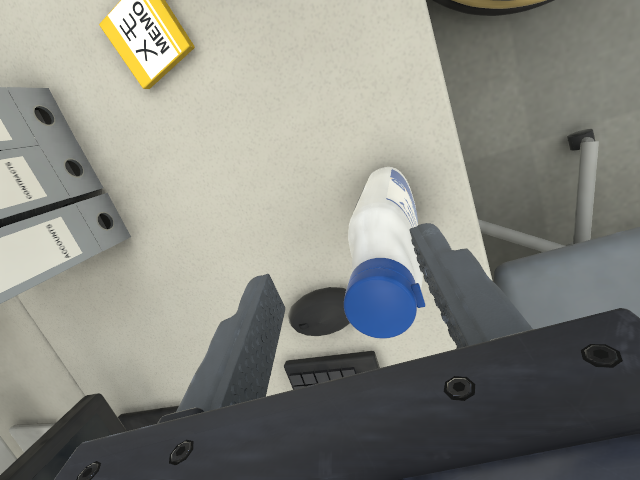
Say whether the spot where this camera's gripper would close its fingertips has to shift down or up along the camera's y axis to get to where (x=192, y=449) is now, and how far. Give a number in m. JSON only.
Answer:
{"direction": "down", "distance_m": 0.025}

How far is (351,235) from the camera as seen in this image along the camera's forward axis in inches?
9.46

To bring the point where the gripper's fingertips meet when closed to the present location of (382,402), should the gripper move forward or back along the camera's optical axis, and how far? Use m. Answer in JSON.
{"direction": "back", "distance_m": 0.097}

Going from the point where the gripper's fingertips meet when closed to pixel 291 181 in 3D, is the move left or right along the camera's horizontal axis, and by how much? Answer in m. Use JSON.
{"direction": "left", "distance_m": 0.043}

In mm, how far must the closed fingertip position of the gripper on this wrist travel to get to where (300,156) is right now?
259

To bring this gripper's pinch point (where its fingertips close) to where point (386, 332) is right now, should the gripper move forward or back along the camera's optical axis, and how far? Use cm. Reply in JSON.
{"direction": "forward", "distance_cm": 4.1}

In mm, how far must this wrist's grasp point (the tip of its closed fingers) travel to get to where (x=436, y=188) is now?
252

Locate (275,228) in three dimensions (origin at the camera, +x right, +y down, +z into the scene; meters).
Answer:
(-0.054, -0.014, 0.429)

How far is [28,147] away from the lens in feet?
1.269

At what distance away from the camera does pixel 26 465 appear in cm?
40.6

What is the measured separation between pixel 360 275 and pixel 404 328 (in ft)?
0.122

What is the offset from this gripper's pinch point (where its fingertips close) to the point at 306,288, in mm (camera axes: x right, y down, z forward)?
(-28, 48, 296)

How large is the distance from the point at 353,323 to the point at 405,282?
0.037m

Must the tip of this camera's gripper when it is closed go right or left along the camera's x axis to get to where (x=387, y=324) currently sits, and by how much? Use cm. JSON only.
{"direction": "right", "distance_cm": 2.6}

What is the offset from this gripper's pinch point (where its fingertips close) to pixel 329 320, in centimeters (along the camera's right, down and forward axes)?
(0.1, 8.3, 26.8)

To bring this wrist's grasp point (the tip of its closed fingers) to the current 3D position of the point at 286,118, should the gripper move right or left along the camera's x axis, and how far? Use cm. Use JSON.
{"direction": "left", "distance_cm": 4.6}

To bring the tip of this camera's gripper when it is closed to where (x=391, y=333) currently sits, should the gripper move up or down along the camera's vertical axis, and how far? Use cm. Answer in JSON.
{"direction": "down", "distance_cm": 3.8}

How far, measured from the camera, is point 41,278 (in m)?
0.363

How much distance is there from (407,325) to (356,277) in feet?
0.123

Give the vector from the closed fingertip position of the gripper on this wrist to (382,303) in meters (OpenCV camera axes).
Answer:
(0.023, 0.021, 0.034)
